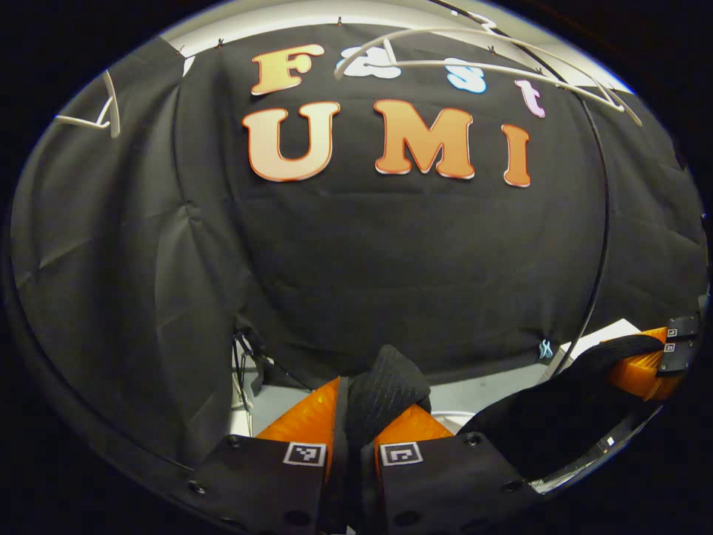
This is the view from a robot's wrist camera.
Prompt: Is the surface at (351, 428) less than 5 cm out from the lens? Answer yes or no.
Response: no

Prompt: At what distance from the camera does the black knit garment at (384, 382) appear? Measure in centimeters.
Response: roughly 10.8 cm

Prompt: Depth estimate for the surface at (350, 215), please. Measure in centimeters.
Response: roughly 73.8 cm

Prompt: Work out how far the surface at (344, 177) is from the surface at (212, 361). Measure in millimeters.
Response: roughly 880 mm

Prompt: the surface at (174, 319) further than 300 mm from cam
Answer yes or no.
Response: yes

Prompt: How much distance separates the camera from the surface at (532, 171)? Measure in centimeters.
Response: roughly 64.9 cm

